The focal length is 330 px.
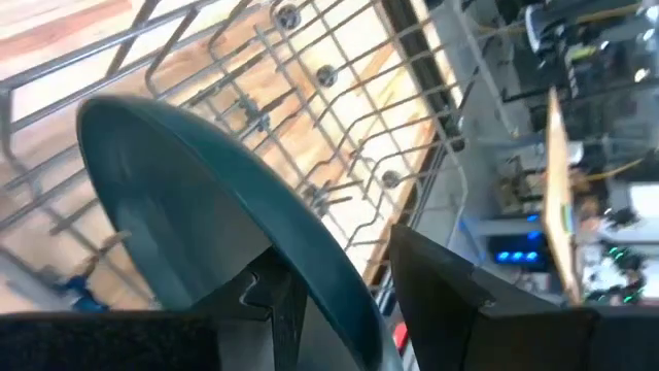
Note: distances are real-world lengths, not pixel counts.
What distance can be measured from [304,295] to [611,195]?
14.115ft

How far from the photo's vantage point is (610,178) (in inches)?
131.83

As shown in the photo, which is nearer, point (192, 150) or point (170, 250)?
point (192, 150)

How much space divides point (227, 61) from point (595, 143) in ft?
13.805

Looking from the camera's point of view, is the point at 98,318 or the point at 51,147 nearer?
the point at 98,318

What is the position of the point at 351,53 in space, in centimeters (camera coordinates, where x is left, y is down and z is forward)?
(-3.5, -18.8, 48.3)

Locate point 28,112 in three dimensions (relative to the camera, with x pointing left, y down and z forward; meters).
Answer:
(0.184, -0.044, 0.206)

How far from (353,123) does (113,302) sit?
1.072 ft

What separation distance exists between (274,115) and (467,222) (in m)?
2.992

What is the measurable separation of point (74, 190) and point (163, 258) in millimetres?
95

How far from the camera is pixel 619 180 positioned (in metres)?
3.296

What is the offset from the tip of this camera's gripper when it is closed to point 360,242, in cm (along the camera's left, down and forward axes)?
(-3.0, 5.2, 29.7)

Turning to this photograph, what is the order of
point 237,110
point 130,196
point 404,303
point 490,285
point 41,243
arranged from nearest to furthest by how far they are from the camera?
point 490,285 → point 404,303 → point 130,196 → point 41,243 → point 237,110

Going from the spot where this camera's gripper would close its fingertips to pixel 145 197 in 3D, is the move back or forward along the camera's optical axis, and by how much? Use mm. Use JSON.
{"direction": "forward", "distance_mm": 51}

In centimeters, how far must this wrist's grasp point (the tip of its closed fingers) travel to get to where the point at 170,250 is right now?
11.2

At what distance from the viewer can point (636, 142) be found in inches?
128.02

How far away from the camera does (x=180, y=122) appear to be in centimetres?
8.4

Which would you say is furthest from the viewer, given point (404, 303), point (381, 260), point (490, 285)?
point (381, 260)

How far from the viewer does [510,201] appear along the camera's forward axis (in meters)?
3.621

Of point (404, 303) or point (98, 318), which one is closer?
point (98, 318)

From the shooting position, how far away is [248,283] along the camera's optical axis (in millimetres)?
68

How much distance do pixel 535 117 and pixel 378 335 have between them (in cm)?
470.0

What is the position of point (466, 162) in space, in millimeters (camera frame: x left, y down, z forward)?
(-1320, -203, 3182)

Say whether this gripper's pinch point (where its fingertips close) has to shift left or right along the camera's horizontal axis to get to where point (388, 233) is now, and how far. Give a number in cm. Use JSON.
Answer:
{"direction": "right", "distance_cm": 7.2}

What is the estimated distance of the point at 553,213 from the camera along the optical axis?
94.83 inches

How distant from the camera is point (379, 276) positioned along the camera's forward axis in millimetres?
423

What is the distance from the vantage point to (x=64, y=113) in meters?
0.219
